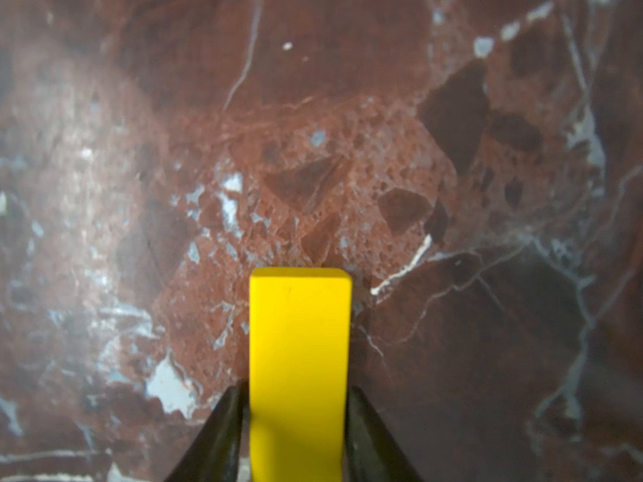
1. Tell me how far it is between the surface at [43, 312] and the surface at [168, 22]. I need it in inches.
Approximately 3.8 inches
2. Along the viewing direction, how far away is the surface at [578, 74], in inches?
Approximately 3.9 inches
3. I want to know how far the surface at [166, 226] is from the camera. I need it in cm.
Approximately 8.3 centimetres
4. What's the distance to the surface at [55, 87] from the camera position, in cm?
Approximately 7.3 centimetres
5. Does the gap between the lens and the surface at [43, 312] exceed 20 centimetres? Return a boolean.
False
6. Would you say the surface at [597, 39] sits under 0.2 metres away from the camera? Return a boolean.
True
